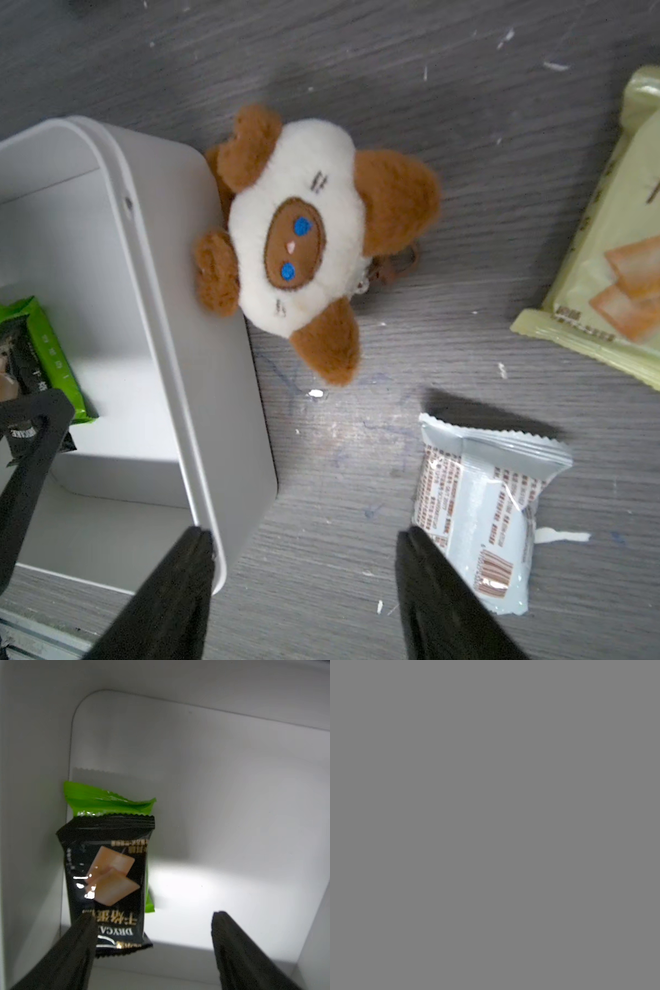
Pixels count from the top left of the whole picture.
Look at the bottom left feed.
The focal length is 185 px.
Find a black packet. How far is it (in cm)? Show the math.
Pixel: (110, 876)
Opposite edges: (104, 815), (114, 955)
Size in pixels = √((114 - 104)² + (955 - 815)²) = 140 px
Real size ≈ 7.1 cm
Distance = focal length × real size / size in pixels = 185 × 7.1 / 140 = 9.4 cm
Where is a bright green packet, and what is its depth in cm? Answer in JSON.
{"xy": [107, 800], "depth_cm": 10.8}
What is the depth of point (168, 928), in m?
0.132
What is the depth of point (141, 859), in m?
0.094
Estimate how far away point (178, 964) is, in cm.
13.9
